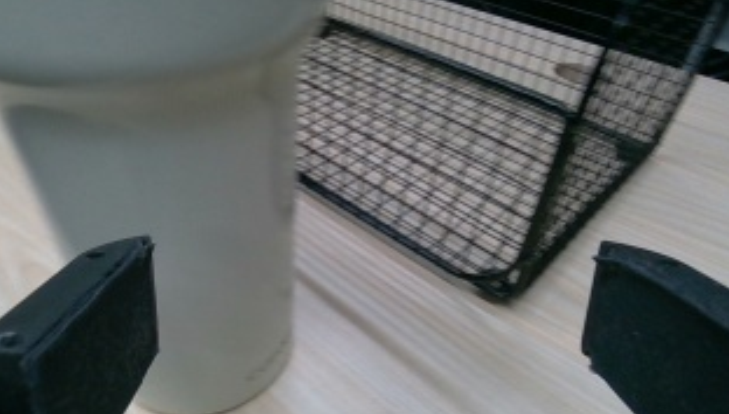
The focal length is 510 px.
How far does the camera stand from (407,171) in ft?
1.060

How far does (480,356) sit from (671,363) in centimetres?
15.2

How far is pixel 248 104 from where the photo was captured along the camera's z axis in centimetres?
12.4

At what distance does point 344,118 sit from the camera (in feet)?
1.224

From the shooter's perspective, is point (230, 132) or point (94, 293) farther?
point (230, 132)

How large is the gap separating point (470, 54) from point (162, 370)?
413mm

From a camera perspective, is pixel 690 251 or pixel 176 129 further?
pixel 690 251

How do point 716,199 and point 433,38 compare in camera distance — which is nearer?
point 716,199

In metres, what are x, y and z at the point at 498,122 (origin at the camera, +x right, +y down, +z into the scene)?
(0.097, -0.061, 0.384)

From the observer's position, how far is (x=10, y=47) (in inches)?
3.64

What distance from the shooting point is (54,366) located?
0.059 m

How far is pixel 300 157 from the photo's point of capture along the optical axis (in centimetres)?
32.8

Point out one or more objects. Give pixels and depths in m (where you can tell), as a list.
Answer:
- bottle (178, 176): 0.123 m
- basket (512, 132)

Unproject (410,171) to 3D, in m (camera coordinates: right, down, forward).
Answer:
(0.028, -0.022, 0.322)

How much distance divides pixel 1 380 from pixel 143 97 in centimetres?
6.8

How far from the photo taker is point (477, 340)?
22.9cm

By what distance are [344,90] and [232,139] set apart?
292 mm

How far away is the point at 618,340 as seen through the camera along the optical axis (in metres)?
0.087
